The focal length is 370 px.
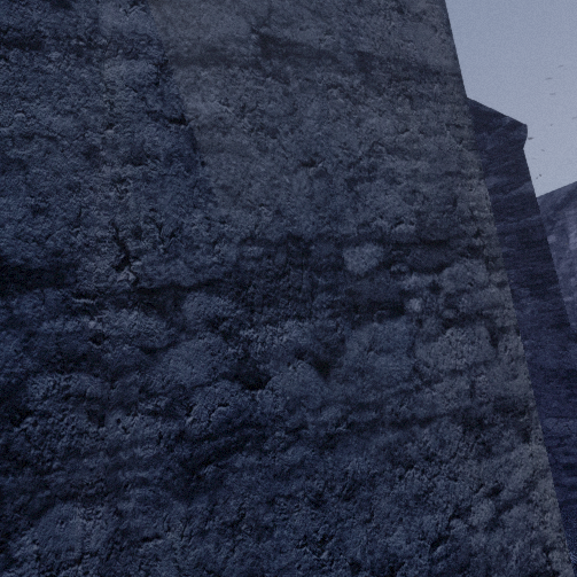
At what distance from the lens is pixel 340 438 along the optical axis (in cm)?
150

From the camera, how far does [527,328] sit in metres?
4.82

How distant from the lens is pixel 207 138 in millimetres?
1498

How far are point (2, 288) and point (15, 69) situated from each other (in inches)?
30.1

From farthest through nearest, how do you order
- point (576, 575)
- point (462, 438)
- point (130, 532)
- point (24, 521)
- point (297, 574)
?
point (576, 575) > point (462, 438) > point (297, 574) > point (130, 532) > point (24, 521)

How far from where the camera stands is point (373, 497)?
4.98 feet

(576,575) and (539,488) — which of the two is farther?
(576,575)

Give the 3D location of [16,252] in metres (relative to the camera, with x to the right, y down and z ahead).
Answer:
(-0.89, -0.11, 1.13)

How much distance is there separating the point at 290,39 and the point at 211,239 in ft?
3.45

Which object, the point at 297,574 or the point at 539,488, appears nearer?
the point at 297,574

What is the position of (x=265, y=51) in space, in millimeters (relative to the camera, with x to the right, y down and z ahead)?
(-111, -1045, 1697)

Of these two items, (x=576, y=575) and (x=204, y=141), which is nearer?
(x=204, y=141)

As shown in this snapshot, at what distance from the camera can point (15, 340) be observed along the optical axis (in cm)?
109

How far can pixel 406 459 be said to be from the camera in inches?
63.9

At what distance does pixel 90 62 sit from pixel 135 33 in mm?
230

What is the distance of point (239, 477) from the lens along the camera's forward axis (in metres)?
1.30

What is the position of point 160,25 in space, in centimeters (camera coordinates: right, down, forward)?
(-52, -104, 150)

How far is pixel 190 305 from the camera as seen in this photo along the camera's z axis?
4.41 feet

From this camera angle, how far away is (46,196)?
120 centimetres

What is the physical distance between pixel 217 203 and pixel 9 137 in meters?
0.72

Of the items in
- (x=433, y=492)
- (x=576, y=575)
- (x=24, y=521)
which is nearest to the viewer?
(x=24, y=521)

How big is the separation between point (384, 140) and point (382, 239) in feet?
1.67

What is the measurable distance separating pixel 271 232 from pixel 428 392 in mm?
1039
